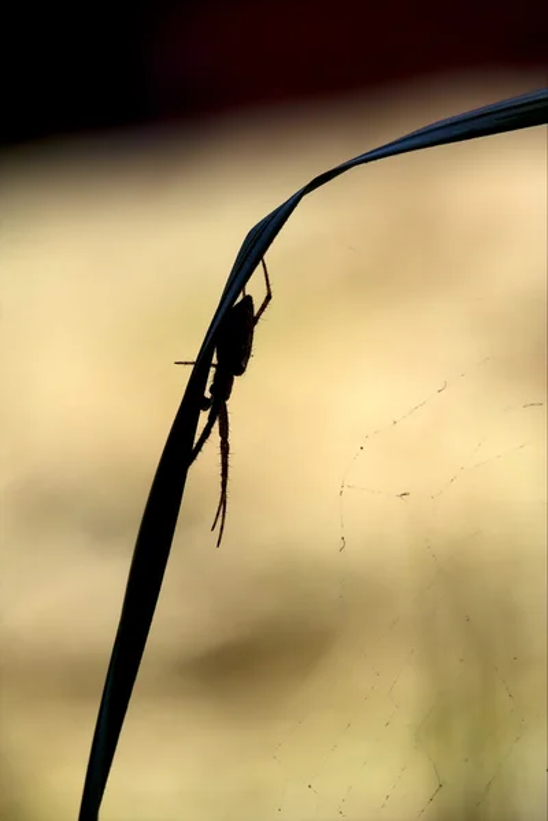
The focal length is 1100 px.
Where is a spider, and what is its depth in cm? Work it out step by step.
Position in the image: (225, 381)
Opposite edges: (217, 545), (260, 260)
Size in pixels = sqrt((260 - 217)**2 + (545 - 260)**2) = 288 px
Real size ~ 2.8 cm
Depth = focal length * real size / size in pixels = 1100 * 2.8 / 288 = 10.7 cm
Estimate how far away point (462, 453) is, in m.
0.159
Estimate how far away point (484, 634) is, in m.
0.149
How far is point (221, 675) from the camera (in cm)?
15.6
